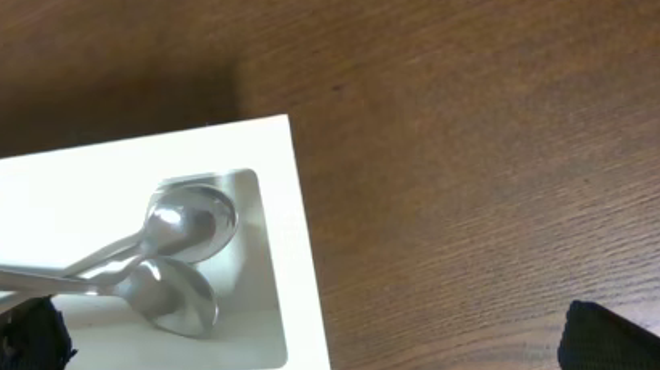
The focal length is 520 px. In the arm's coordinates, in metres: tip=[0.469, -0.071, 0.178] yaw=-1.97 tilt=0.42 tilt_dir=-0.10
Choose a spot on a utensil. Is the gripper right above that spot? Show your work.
Utensil: pixel (189, 230)
Going straight down, the gripper lands at: (354, 192)
Offset right in the image ≈ -0.085 m
Offset up in the image ≈ -0.021 m
Image right, in the arm's axes = (cos(yaw), sin(yaw)) = (cos(-1.97), sin(-1.97)) = (-0.389, -0.921)
Image up, in the arm's axes = (-sin(yaw), cos(yaw)) = (0.921, -0.389)
Move = offset right × image right + offset up × image up = -0.085 × (-0.389, -0.921) + (-0.021) × (0.921, -0.389) = (0.014, 0.086) m
New position = tip + move = (0.469, -0.071) + (0.014, 0.086) = (0.483, 0.015) m
Length of the move = √(0.014² + 0.086²) = 0.087 m
Lined up (within 0.02 m)? 0.087 ≥ 0.02, so no
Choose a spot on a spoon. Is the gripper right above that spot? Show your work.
Spoon: pixel (163, 288)
Going straight down, the gripper lands at: (354, 192)
Offset right in the image ≈ -0.100 m
Offset up in the image ≈ -0.052 m
Image right, in the arm's axes = (cos(yaw), sin(yaw)) = (cos(-1.97), sin(-1.97)) = (-0.389, -0.921)
Image up, in the arm's axes = (-sin(yaw), cos(yaw)) = (0.921, -0.389)
Move = offset right × image right + offset up × image up = -0.100 × (-0.389, -0.921) + (-0.052) × (0.921, -0.389) = (-0.009, 0.112) m
New position = tip + move = (0.469, -0.071) + (-0.009, 0.112) = (0.460, 0.041) m
Length of the move = √((-0.009)² + 0.112²) = 0.112 m
Lined up (within 0.02 m)? 0.112 ≥ 0.02, so no
